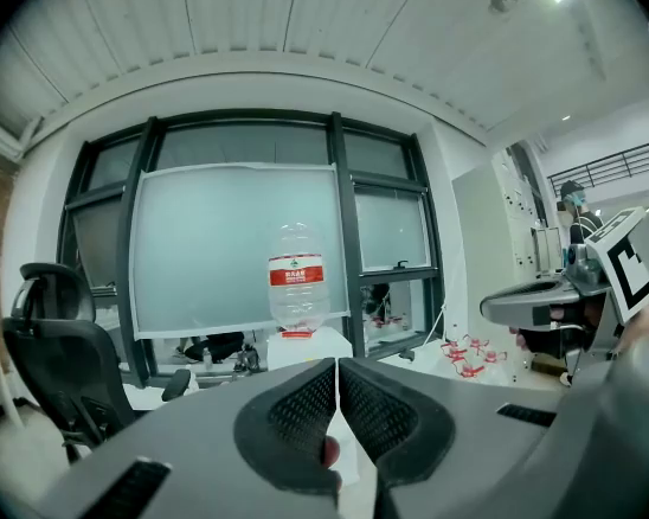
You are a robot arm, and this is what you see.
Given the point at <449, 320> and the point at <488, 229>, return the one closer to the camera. The point at <488, 229>.
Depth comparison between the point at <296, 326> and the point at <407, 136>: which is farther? The point at <407, 136>.
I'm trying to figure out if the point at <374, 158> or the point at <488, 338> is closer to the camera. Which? The point at <488, 338>.
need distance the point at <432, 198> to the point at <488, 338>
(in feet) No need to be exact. 4 feet.
